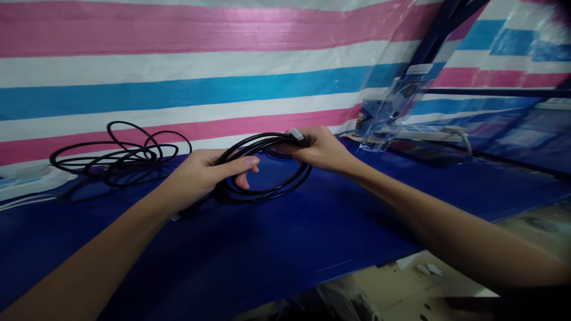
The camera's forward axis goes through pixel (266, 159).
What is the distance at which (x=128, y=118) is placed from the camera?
1.248ft

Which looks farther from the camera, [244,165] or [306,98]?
[306,98]

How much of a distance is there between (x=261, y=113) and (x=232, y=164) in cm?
31.8

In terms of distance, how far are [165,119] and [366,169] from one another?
0.486m

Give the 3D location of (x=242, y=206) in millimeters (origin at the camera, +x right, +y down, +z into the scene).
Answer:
(-39, 101, 228)

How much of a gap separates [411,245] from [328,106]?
1.406 feet

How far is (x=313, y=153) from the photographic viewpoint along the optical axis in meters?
0.165

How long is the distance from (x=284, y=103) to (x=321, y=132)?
0.295 metres

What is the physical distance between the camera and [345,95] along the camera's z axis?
420mm

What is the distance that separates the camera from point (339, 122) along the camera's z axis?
49.5 centimetres

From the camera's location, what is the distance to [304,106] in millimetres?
410

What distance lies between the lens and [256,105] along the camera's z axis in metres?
0.394

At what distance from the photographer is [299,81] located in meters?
0.380

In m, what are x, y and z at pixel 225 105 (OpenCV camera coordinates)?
(-0.113, -0.197, 0.389)

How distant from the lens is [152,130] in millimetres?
398

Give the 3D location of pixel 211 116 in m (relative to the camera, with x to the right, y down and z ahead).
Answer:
(-0.155, -0.157, 0.392)

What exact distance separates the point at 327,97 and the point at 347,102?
0.243 feet

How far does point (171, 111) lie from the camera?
38.6 cm

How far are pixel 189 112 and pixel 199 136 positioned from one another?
3.47 inches
